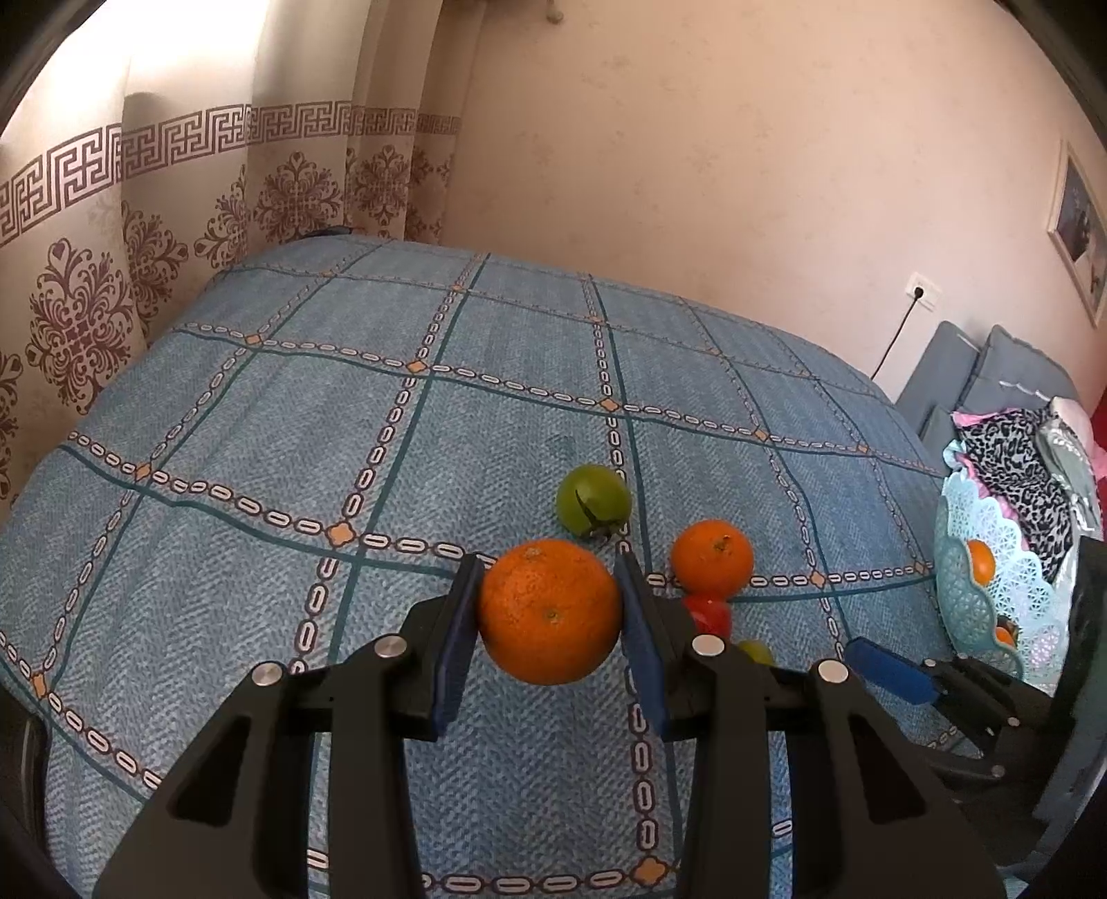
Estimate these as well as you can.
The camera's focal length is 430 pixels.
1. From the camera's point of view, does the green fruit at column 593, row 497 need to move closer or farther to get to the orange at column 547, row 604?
closer
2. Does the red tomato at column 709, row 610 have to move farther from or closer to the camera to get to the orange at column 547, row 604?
closer
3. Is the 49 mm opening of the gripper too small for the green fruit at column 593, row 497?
no
